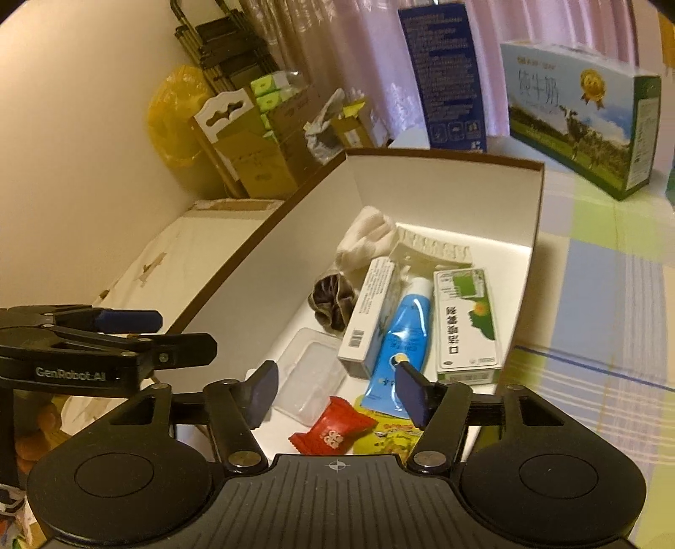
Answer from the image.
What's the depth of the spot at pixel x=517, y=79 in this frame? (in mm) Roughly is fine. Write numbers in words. Three hundred seventy-six millimetres.
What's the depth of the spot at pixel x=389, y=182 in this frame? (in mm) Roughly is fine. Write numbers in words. Three hundred sixty millimetres.
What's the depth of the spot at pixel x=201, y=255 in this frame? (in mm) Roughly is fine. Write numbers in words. One thousand eighty-one millimetres.
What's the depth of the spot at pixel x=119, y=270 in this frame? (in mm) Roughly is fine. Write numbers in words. One thousand two hundred thirty-nine millimetres.
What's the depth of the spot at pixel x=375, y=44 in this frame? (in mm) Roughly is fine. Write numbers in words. One thousand ninety millimetres.
